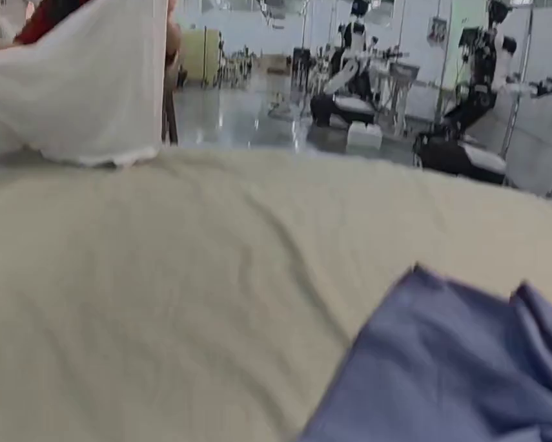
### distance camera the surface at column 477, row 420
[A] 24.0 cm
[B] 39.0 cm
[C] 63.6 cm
A

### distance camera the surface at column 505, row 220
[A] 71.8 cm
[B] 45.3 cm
A

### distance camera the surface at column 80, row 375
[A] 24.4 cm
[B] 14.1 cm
A

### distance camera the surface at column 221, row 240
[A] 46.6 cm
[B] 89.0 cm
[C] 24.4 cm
A

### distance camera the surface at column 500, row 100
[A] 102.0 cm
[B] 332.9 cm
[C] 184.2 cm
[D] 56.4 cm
B

